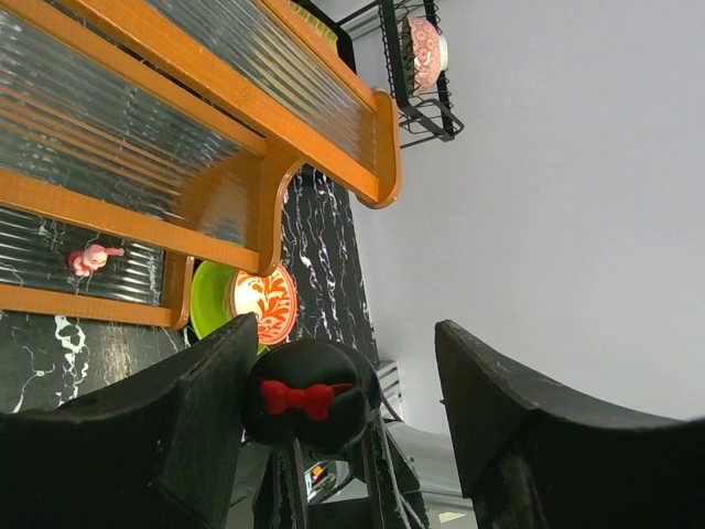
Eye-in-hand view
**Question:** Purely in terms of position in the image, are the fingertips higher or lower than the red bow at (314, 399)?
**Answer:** higher

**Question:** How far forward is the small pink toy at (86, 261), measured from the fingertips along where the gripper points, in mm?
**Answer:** 170 millimetres

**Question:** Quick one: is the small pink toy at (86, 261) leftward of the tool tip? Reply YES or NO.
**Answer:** YES

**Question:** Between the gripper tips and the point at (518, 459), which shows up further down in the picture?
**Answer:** the point at (518, 459)

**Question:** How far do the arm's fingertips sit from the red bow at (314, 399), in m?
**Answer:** 0.044 metres

